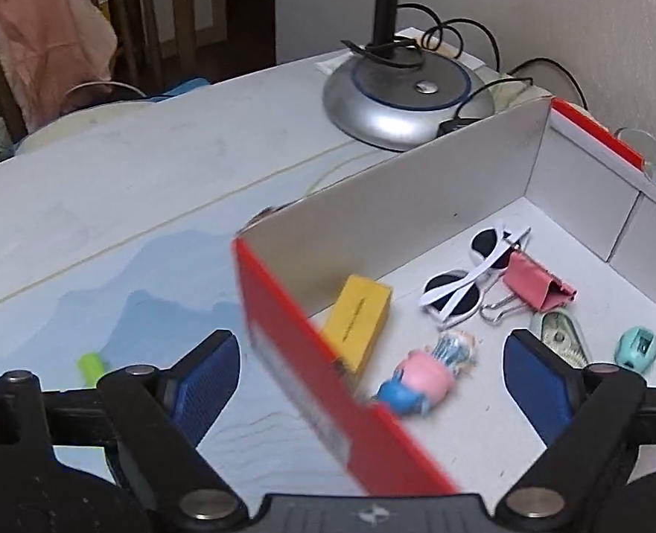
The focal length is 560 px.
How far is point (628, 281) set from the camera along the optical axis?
42.2 centimetres

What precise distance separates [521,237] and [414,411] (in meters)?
0.191

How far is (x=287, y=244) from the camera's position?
33.2 centimetres

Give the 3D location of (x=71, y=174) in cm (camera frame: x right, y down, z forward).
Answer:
(-25.1, -8.3, 49.8)

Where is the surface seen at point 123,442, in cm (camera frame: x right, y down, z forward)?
(-3.2, 2.8, 8.0)

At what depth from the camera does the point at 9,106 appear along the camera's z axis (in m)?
0.955

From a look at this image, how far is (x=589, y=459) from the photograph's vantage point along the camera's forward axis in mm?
68

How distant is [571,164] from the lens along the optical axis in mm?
422

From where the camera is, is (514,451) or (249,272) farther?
(514,451)

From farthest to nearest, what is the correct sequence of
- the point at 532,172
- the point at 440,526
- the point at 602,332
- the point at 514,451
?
the point at 532,172 → the point at 602,332 → the point at 514,451 → the point at 440,526

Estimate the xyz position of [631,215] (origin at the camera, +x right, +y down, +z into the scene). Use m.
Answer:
(0.238, -0.036, 0.392)

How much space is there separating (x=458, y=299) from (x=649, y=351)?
150 millimetres

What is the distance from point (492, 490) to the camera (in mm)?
315

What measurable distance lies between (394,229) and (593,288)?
6.96 inches

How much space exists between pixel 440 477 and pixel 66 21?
1.045 metres

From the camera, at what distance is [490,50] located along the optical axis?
28.06 inches

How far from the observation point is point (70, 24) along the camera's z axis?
36.32 inches

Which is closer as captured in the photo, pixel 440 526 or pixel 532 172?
pixel 440 526

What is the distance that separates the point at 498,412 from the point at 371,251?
0.142m

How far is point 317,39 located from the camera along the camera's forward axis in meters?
1.058

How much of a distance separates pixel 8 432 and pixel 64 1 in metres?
1.061

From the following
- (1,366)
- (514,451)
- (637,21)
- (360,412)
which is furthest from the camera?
(637,21)
